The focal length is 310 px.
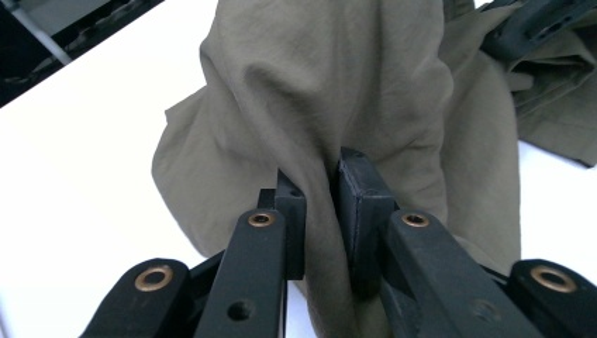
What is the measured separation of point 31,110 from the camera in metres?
0.34

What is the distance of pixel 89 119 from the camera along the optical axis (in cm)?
30.6

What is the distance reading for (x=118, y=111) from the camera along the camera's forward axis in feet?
0.99

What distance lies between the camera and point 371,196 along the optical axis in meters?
0.08

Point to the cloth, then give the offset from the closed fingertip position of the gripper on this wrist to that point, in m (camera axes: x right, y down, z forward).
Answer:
(317, 106), offset (-0.004, -0.026, -0.024)

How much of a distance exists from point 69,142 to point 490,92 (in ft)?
1.14

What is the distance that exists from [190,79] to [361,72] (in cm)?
25.3

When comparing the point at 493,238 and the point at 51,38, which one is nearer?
the point at 493,238

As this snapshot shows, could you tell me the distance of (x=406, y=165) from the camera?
120mm

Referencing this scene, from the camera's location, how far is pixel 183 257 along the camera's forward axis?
0.635 ft

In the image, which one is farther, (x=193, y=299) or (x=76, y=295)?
(x=76, y=295)

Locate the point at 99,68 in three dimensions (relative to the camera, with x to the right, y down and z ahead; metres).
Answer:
(-0.237, -0.120, 0.360)

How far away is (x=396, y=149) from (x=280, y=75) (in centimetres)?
5.6

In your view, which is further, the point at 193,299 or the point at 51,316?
the point at 51,316

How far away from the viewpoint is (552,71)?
186 mm

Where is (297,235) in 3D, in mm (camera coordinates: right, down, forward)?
(0, 18, 83)

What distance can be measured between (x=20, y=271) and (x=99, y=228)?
6.0 centimetres

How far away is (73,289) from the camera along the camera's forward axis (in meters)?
0.20
